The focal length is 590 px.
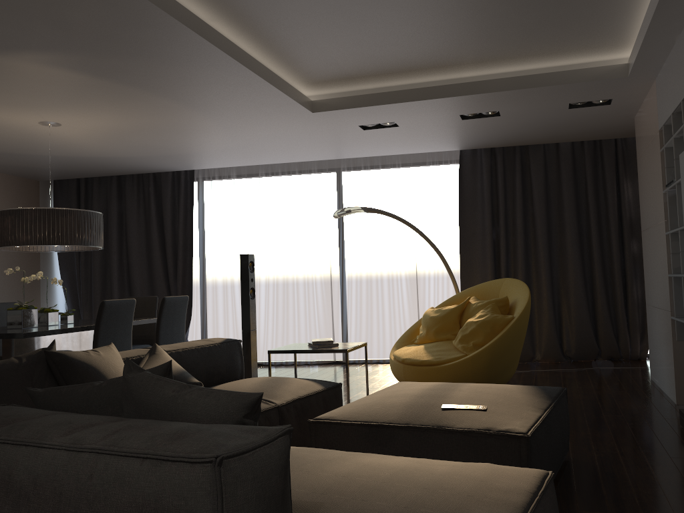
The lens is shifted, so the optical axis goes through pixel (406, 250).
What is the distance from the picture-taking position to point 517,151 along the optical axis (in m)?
6.81

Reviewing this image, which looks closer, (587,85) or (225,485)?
(225,485)

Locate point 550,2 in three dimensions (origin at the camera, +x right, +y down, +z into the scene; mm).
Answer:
(883, -1525, 3609)

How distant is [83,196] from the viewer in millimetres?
7750

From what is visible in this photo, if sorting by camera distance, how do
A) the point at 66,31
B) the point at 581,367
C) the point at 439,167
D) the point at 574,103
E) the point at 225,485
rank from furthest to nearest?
the point at 439,167 > the point at 581,367 > the point at 574,103 > the point at 66,31 > the point at 225,485

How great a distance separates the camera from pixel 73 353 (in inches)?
110

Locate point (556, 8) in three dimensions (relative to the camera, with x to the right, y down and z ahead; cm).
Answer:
(94, -152, 369)

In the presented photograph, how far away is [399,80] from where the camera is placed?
16.1ft

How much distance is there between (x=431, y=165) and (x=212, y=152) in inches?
103

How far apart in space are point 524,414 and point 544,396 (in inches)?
16.7

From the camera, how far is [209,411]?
1.60 metres

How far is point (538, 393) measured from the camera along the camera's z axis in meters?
3.06

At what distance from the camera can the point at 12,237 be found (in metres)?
4.66

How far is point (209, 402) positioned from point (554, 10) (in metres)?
3.22

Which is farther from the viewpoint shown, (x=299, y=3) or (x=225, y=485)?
(x=299, y=3)

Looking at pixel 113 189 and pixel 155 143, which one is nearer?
pixel 155 143

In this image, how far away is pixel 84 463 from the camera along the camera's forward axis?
1334 millimetres

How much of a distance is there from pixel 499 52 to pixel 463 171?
2619mm

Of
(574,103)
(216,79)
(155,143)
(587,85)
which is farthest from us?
(155,143)

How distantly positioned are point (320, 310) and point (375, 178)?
1.80m

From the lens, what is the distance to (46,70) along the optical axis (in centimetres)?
388

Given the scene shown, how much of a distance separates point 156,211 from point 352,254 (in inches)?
104

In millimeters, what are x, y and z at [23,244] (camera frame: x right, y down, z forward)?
(-3033, -52, 4654)
